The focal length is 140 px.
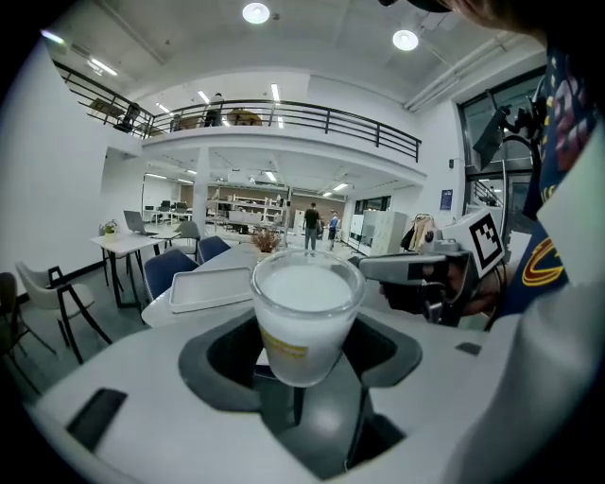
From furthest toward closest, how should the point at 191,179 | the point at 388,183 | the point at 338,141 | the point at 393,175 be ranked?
the point at 191,179, the point at 388,183, the point at 393,175, the point at 338,141

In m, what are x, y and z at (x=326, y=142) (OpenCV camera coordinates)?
(0.502, -2.003, 2.607)

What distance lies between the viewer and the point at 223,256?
93.6 centimetres

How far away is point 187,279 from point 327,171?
456.9 centimetres

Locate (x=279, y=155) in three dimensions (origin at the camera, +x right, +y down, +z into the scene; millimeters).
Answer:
(-612, -2213, 3448)

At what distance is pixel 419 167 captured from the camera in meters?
2.798

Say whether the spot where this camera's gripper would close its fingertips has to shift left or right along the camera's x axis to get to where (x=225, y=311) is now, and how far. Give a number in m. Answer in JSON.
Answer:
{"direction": "left", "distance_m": 0.282}

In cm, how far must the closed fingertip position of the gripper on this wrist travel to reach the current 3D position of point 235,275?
68.9

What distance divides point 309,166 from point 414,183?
3.023 metres

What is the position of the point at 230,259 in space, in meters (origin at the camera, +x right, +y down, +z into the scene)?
(-0.496, 0.144, 0.913)

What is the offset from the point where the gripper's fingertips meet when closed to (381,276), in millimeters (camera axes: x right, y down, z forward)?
(83, -10, 39)

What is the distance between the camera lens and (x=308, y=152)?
2703 millimetres

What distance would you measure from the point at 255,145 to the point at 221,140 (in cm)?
81.7

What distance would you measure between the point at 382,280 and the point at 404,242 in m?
3.609

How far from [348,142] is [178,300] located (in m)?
3.504

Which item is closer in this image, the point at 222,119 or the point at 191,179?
the point at 222,119

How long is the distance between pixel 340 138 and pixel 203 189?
319.0cm

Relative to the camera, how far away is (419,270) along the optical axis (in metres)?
0.128

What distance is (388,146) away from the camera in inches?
113.88

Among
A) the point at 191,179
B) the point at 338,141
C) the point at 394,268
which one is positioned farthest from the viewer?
the point at 191,179

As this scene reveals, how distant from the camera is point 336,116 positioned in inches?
107.86

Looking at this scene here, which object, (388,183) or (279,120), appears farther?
(388,183)

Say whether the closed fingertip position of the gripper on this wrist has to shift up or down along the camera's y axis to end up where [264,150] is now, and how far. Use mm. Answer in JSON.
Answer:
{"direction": "up", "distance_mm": 2006}

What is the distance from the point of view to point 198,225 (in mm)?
2818

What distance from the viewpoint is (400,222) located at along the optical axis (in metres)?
3.559

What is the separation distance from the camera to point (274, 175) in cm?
459.1

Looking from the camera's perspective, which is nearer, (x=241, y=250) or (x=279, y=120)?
(x=241, y=250)
